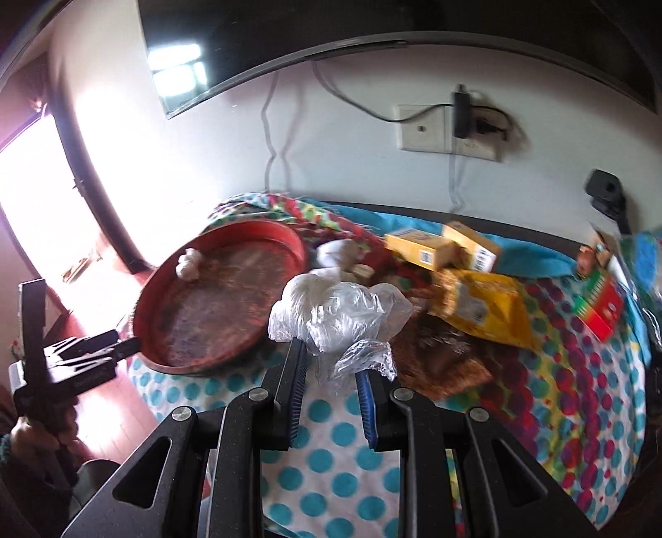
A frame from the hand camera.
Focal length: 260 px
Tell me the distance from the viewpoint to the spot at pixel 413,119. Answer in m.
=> 0.344
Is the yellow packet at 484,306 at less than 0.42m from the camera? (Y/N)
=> Y.
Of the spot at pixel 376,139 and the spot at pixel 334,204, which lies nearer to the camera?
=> spot at pixel 376,139
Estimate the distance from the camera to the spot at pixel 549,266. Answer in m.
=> 0.283
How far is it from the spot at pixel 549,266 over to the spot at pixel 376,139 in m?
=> 0.366
